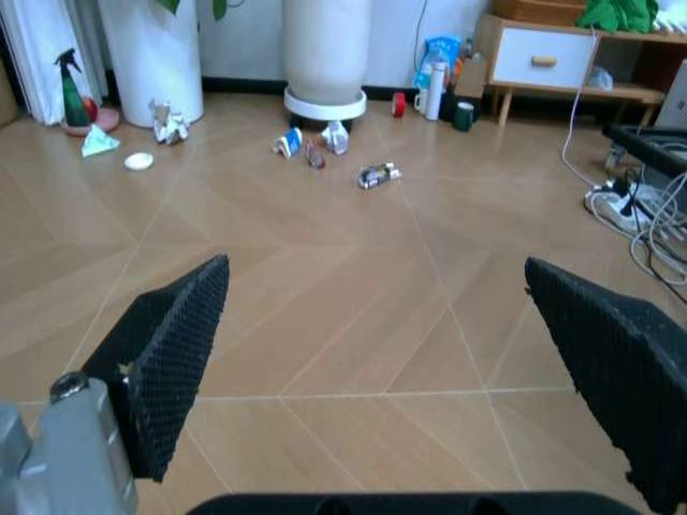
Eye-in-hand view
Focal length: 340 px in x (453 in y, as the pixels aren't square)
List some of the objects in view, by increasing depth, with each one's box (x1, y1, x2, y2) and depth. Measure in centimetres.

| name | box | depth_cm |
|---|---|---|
| white power strip | [584, 188, 652, 235] | 115.9 |
| white round lid | [123, 152, 154, 172] | 119.7 |
| crumpled snack wrapper | [82, 124, 120, 158] | 125.9 |
| crumpled snack wrapper | [305, 138, 326, 170] | 128.6 |
| green spray bottle | [55, 48, 91, 127] | 132.6 |
| white plant pot | [99, 0, 203, 128] | 134.0 |
| crumpled snack wrapper | [149, 99, 189, 145] | 135.0 |
| white plant pot | [282, 0, 371, 105] | 136.1 |
| crumpled snack wrapper | [321, 121, 349, 156] | 137.0 |
| wooden tv cabinet | [477, 14, 687, 127] | 164.5 |
| dark green cup | [453, 102, 474, 132] | 166.6 |
| white bottle | [425, 61, 448, 121] | 170.9 |
| red tape roll | [392, 92, 406, 118] | 174.3 |
| blue plastic bag | [412, 35, 462, 89] | 178.6 |

